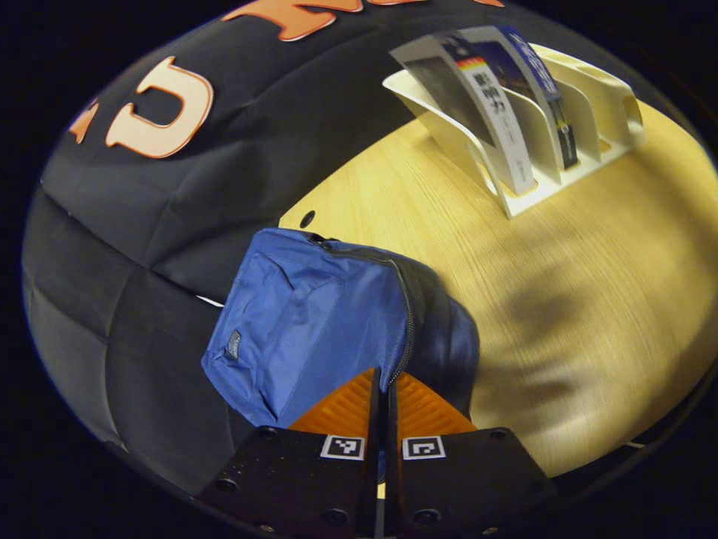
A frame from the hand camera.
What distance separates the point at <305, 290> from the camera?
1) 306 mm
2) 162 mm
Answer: 1
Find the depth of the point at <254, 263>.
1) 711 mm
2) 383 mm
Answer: 2
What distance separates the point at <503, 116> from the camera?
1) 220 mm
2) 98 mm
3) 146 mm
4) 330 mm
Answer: 3
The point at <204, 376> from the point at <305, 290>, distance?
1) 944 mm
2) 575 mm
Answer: 2
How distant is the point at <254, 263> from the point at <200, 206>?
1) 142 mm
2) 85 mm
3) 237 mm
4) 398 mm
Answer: 4
